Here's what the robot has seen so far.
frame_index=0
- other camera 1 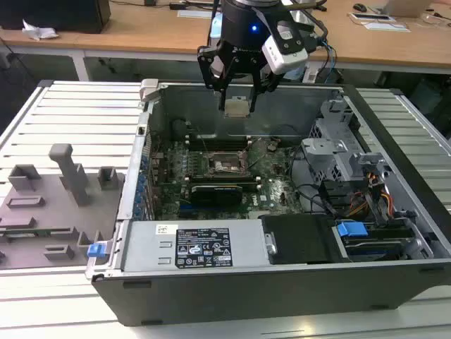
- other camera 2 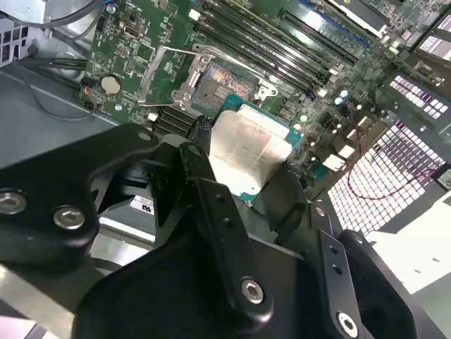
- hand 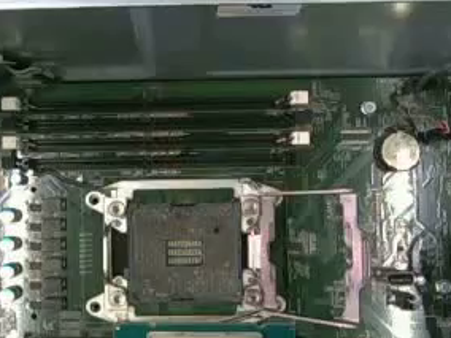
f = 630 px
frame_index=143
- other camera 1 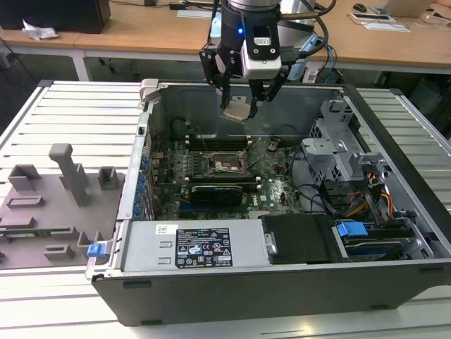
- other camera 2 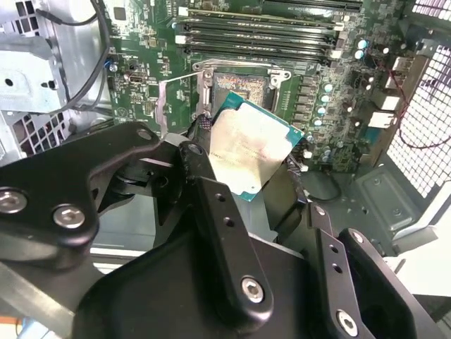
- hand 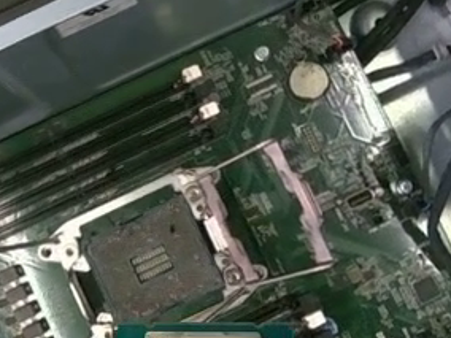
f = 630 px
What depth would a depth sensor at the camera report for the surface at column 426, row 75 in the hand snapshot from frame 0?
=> Roughly 13.3 inches.
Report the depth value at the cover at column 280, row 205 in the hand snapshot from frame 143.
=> Roughly 13.0 inches.
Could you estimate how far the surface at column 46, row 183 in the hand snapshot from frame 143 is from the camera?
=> Roughly 12.6 inches.
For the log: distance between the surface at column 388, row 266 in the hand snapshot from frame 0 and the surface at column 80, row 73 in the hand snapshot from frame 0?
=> Roughly 7.5 inches.
